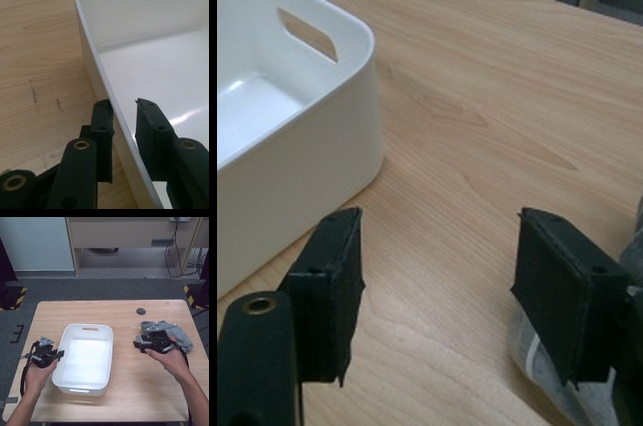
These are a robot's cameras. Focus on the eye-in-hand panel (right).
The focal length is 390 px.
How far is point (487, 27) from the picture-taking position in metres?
0.369

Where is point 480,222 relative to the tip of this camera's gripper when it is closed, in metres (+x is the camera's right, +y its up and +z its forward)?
(0.029, 0.000, 0.133)

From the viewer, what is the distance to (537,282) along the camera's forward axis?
0.297ft

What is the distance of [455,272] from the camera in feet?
0.744

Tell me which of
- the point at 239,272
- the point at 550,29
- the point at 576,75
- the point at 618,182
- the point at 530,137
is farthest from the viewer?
the point at 550,29

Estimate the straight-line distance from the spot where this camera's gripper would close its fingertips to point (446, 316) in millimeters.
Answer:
112

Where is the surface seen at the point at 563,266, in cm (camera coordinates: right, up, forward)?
(2.7, -1.1, 7.9)

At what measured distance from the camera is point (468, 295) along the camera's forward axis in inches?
8.61

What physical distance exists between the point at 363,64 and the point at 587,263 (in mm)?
166

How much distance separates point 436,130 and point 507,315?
0.486 ft

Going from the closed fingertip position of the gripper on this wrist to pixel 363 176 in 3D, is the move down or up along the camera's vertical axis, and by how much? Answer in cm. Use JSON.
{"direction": "up", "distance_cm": 3.0}

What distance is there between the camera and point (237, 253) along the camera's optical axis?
0.208 metres

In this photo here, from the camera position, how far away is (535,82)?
32.0cm

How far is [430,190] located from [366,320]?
96mm

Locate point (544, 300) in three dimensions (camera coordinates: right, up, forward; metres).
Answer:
(0.025, -0.020, 0.087)

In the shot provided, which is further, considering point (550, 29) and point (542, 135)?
point (550, 29)

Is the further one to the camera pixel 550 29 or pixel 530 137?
pixel 550 29

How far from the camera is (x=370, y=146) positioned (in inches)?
9.51

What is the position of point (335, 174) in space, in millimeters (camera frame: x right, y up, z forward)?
(-58, 23, 231)

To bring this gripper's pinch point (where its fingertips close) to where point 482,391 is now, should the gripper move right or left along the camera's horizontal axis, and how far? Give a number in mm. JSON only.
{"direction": "right", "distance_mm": 23}

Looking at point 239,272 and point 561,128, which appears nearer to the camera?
point 239,272

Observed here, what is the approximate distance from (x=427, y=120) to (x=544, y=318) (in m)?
0.235

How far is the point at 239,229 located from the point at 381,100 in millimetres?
167

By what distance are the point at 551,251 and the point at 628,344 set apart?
0.023m

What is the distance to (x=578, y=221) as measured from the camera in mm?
243

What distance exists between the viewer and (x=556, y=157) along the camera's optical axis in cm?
27.4

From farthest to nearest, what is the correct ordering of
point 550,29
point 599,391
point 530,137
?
point 550,29
point 530,137
point 599,391
